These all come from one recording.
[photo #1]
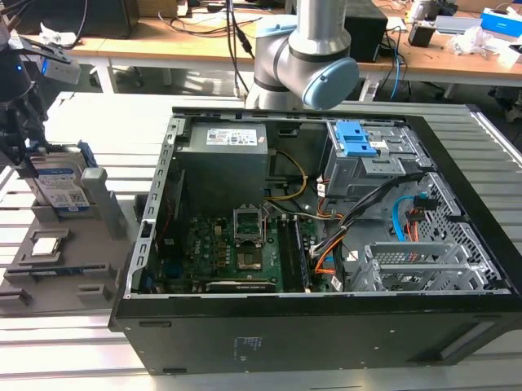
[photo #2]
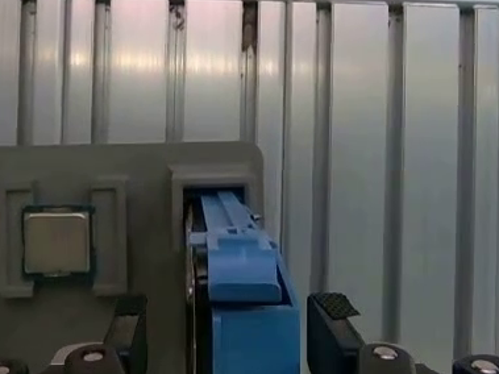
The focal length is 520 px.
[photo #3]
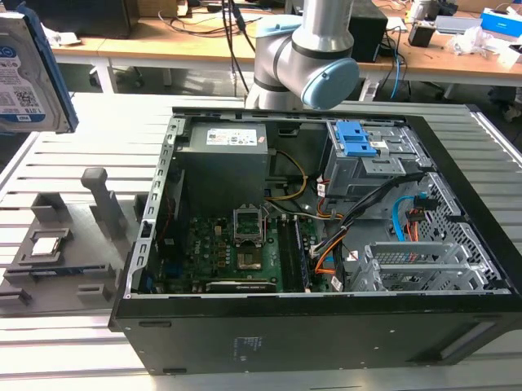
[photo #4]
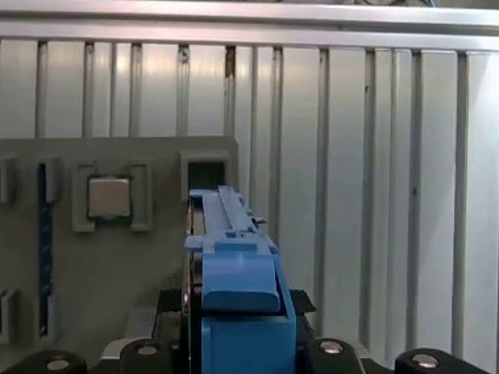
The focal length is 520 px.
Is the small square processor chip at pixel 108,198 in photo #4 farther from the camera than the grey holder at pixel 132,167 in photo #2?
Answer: Yep.
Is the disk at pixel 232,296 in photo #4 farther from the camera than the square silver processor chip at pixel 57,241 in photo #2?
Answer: Nope.
